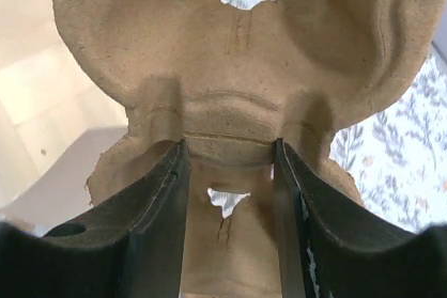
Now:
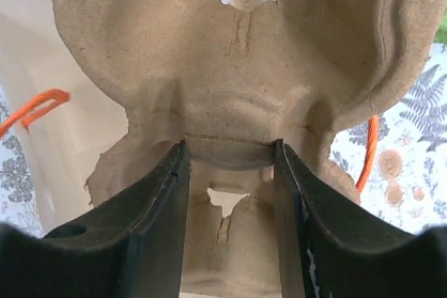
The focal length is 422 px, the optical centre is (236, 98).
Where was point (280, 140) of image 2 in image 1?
moved
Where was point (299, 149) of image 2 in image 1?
moved
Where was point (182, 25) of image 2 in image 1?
moved
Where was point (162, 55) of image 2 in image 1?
moved
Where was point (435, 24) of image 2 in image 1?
moved
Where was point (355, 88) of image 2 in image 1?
moved
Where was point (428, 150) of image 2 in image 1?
hidden
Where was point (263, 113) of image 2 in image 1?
moved
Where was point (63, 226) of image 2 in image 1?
on the gripper
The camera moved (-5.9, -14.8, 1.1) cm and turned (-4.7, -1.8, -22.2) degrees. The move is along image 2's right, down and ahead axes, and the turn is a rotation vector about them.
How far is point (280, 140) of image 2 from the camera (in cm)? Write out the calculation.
Same point in image 1: it moved, so can't triangulate
Depth by eye ~ 14.0 cm
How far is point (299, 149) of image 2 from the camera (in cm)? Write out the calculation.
Same point in image 1: it moved, so can't triangulate
Depth by eye ~ 14.5 cm
